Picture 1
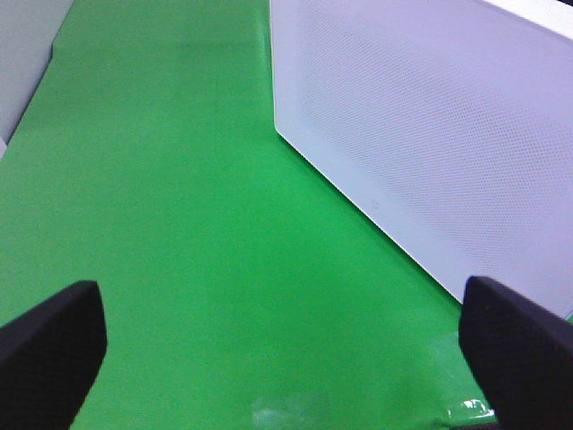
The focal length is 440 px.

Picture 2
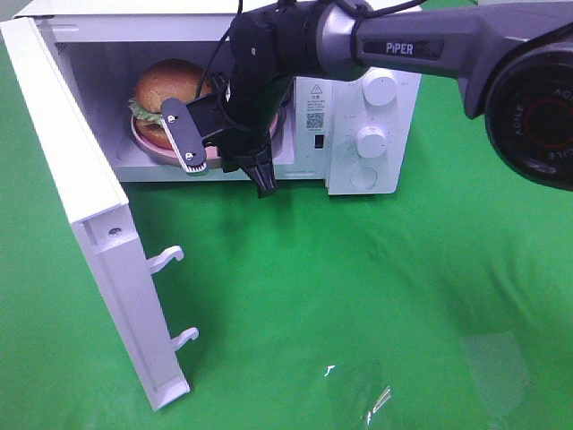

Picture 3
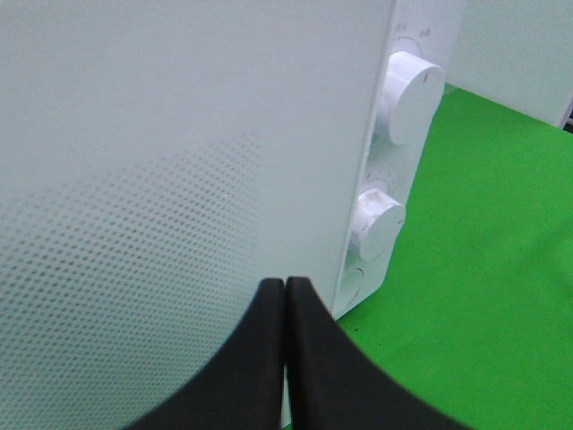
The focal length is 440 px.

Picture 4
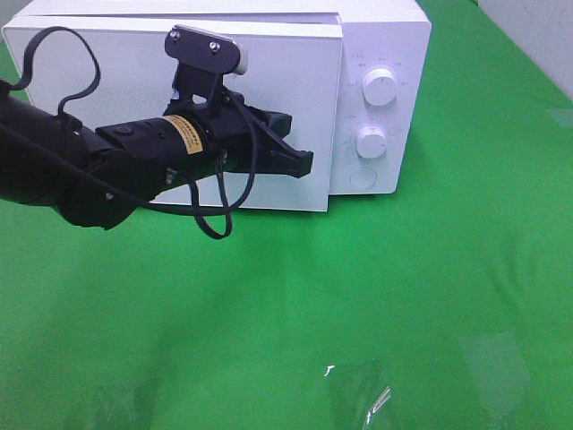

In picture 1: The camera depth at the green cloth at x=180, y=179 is 498 mm.
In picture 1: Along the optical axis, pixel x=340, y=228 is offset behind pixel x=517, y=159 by 171 mm.
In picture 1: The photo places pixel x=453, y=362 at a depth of 353 mm.
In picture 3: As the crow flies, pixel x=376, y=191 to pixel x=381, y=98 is 73 mm.
